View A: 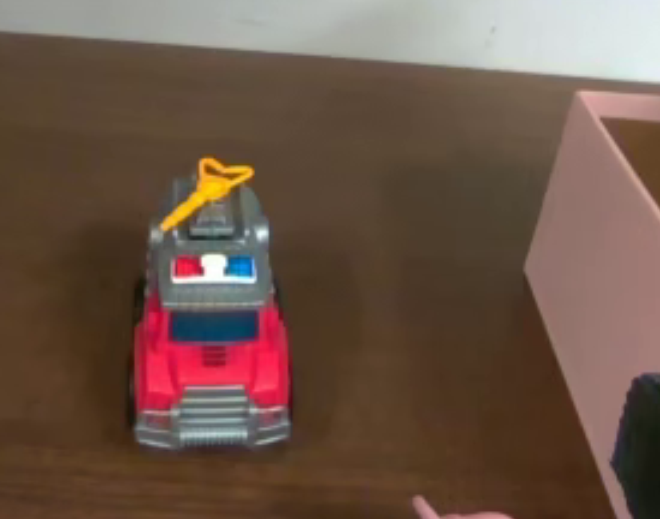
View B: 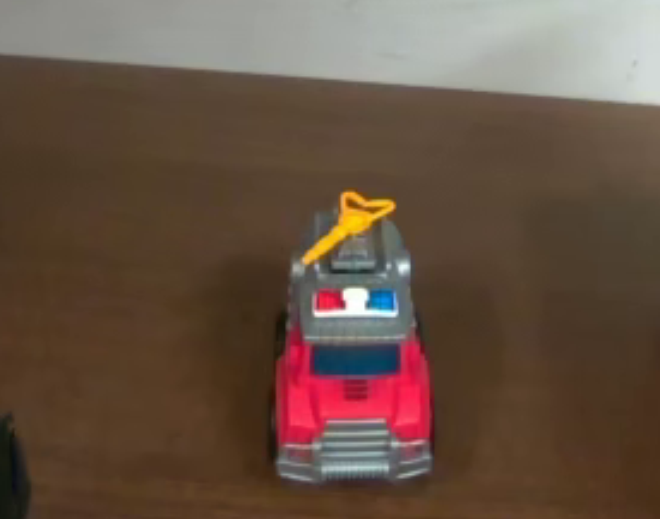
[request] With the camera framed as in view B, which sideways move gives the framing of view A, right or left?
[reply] right
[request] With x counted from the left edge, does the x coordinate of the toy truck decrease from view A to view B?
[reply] no
